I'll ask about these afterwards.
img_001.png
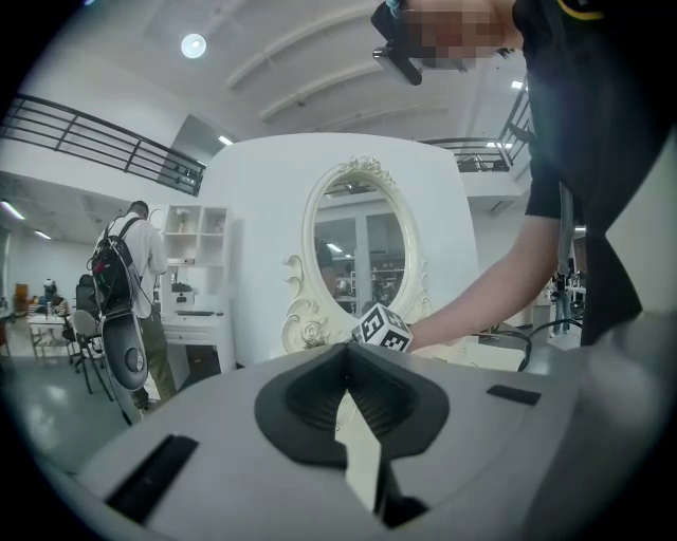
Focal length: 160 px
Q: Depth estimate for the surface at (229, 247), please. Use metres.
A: approximately 1.6 m
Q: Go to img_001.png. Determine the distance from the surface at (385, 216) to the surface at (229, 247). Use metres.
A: approximately 1.7 m
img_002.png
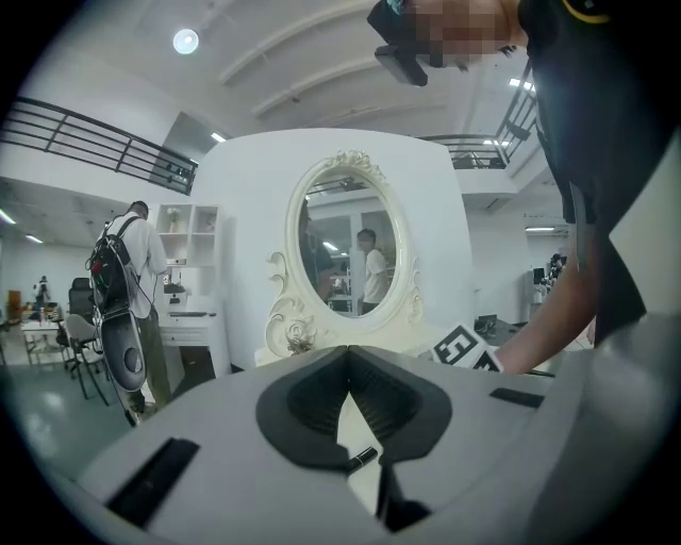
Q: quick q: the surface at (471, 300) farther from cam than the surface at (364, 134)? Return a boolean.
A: false
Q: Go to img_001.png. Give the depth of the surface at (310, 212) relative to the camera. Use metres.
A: approximately 0.5 m
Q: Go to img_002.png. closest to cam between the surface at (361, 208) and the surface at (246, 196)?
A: the surface at (361, 208)
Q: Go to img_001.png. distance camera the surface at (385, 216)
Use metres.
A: approximately 0.8 m
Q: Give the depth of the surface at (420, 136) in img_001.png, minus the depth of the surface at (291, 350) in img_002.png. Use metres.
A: 3.2 m
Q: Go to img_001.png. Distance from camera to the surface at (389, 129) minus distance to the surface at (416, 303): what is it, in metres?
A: approximately 3.1 m
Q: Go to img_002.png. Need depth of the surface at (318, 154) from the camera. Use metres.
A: approximately 1.3 m
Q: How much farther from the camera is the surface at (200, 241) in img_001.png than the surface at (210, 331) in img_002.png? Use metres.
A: 0.2 m
